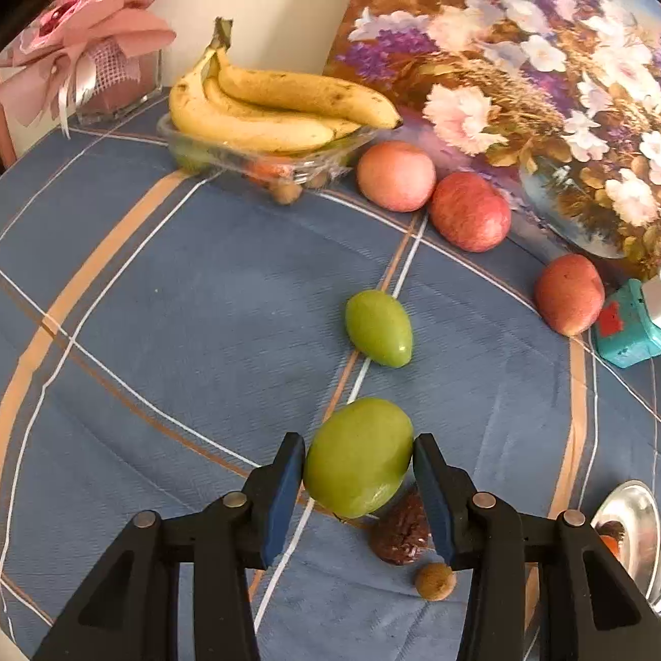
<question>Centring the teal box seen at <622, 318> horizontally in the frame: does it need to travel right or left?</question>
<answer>Left.</answer>
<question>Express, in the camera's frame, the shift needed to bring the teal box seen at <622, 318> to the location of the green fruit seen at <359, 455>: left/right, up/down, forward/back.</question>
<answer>11.9 in to the left, then 3.1 in down, then 5.9 in back.</answer>
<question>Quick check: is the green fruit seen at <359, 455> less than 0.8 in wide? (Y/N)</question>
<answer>N.</answer>
